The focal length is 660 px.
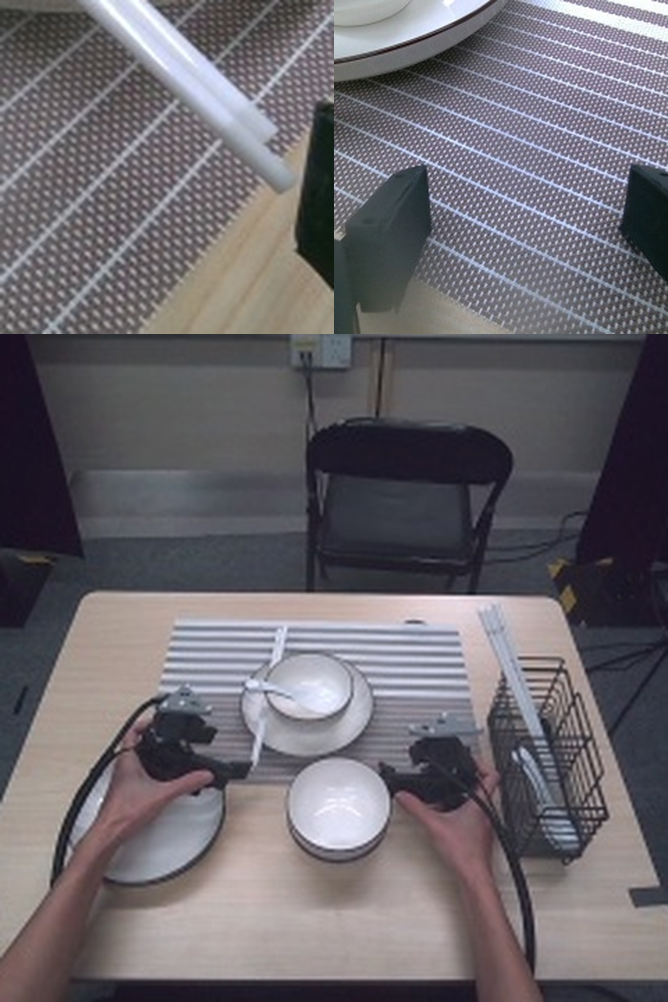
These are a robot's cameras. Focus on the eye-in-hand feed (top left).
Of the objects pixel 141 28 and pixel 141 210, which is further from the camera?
pixel 141 210

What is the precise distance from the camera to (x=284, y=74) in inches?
6.62

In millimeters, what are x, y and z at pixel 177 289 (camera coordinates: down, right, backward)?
(24, 1, -137)

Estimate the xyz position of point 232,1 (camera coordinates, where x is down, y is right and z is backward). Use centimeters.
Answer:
(-4.2, 1.6, -17.2)

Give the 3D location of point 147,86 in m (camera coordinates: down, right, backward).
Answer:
(-0.018, -0.005, -0.154)

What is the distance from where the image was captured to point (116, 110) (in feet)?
0.488

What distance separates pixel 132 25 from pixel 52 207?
0.151 ft

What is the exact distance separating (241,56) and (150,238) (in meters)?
0.054

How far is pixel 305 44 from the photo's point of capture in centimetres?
17.4

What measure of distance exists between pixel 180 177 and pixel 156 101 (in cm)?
1.9

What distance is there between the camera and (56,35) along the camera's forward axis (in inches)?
5.96

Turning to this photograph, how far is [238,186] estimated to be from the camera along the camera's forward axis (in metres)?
0.151

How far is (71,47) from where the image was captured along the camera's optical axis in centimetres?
15.1

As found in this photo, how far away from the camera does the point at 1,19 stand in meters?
0.148

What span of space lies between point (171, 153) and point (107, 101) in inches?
0.70

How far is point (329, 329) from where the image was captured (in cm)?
14.5

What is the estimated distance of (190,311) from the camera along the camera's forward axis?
13.6cm

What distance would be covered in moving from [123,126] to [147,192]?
16 mm

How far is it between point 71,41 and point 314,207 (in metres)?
0.073

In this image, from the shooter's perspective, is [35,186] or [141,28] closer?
[141,28]
